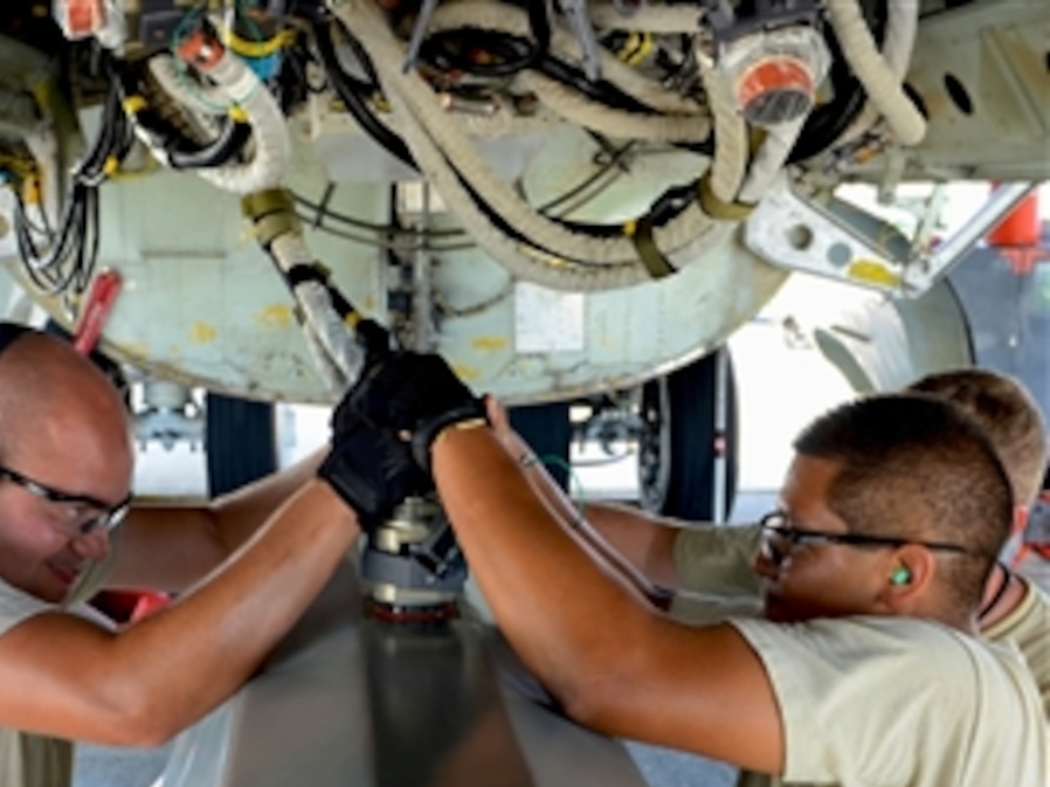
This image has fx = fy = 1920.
The black glove seen at (413, 400) has a width of 0.11 m.
Relative to the camera, the eyeglasses seen at (794, 537) sits at a depth of 1.93 m.
